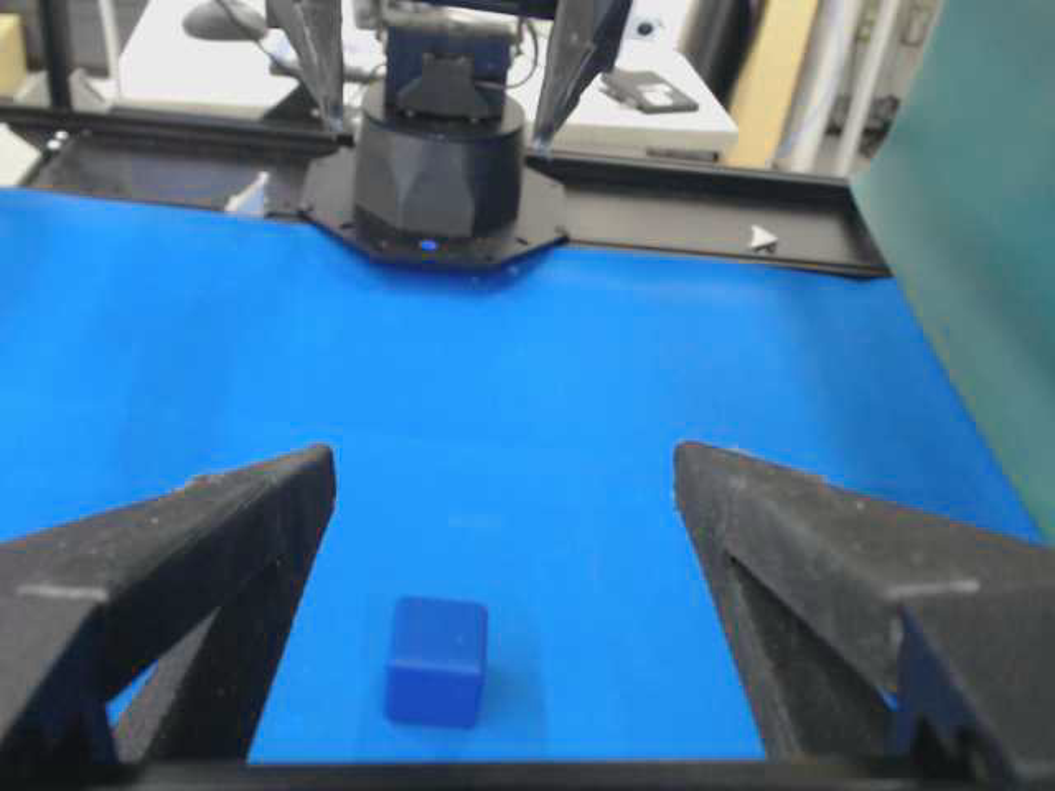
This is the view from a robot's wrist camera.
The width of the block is 4 cm.
